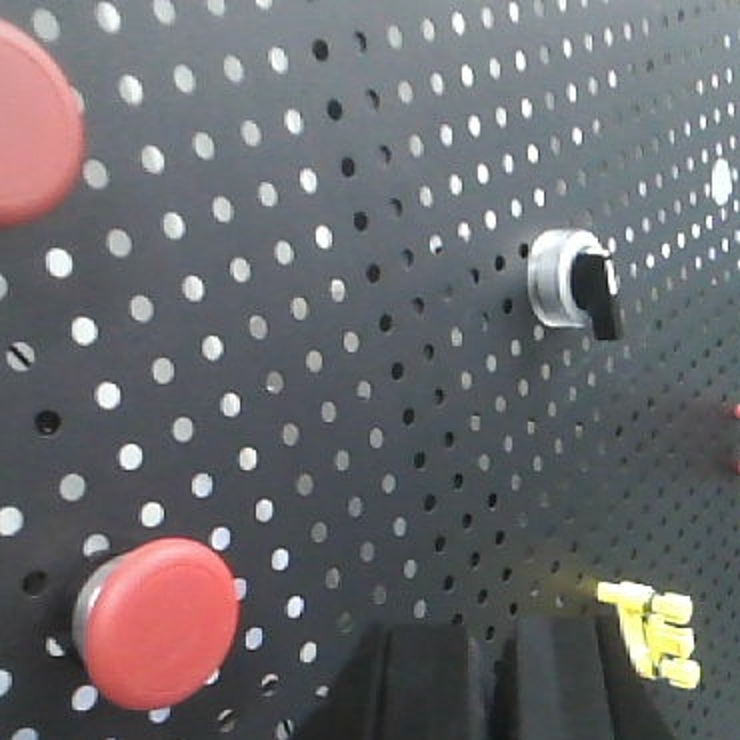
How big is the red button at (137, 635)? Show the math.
Actual span ≈ 3.9 cm
Edges: (85, 661), (232, 588)
Span in pixels = √((232 − 85)² + (661 − 588)²) = 164 px
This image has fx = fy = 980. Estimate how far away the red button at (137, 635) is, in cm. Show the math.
Distance = focal length × actual span ÷ span in pixels = 980 × 3.9 ÷ 164 = 23.3 cm
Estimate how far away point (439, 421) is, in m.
0.33
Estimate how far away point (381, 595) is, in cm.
31.8
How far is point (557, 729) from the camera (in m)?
0.09
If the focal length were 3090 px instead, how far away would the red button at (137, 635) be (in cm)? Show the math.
Distance = focal length × actual span ÷ span in pixels = 3090 × 3.9 ÷ 164 = 73.5 cm
